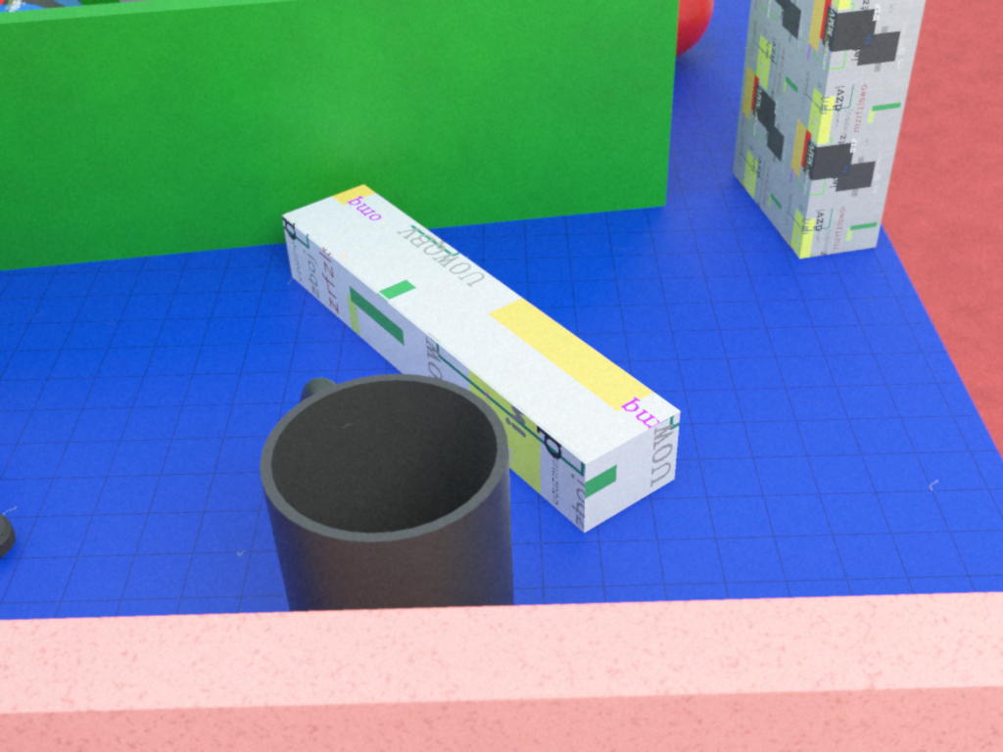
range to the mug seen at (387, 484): 36.4 cm
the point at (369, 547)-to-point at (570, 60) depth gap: 24.4 cm
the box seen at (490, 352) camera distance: 44.1 cm
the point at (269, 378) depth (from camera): 48.8 cm
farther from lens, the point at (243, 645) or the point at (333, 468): the point at (333, 468)
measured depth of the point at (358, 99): 53.1 cm
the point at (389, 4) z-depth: 50.6 cm
